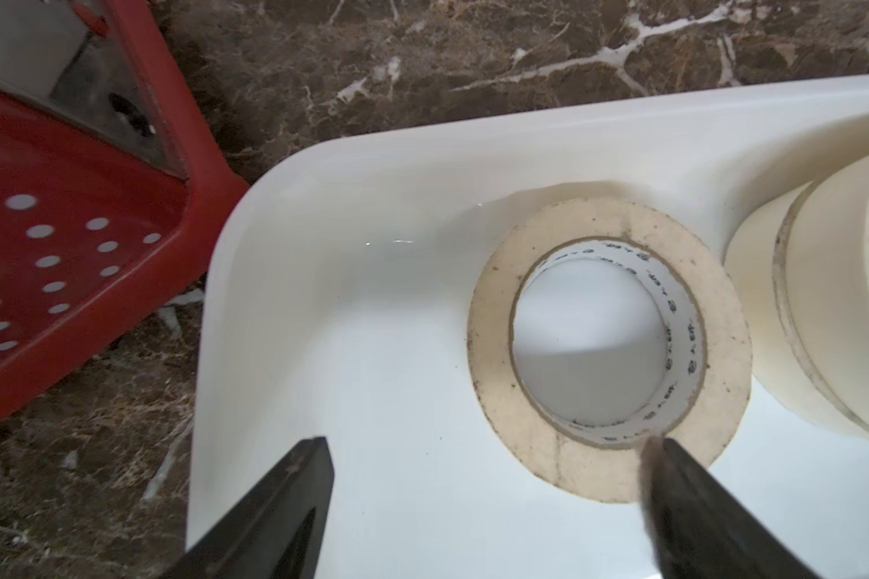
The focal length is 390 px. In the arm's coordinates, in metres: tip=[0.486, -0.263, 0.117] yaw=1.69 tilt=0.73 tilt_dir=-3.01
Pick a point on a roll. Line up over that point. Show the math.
Roll: at (579, 455)
Going straight down, the gripper lands at: (488, 414)
Offset right in the picture ~ 0.036 m
Offset up in the picture ~ -0.014 m
Picture right, in the arm's axes = (cos(yaw), sin(yaw)) = (cos(1.69), sin(1.69)) = (-0.119, 0.993)
Picture up, in the arm's axes = (-sin(yaw), cos(yaw)) = (-0.993, -0.119)
Move = offset right * picture right + offset up * picture up = 0.036 * (-0.119, 0.993) + (-0.014) * (-0.993, -0.119) = (0.010, 0.037) m
New position = tip + move = (0.486, -0.263) + (0.010, 0.037) = (0.496, -0.226) m
Length of the move = sqrt(0.010**2 + 0.037**2) = 0.038 m
Lined up before the move (within 0.02 m)? 0.038 >= 0.02, so no
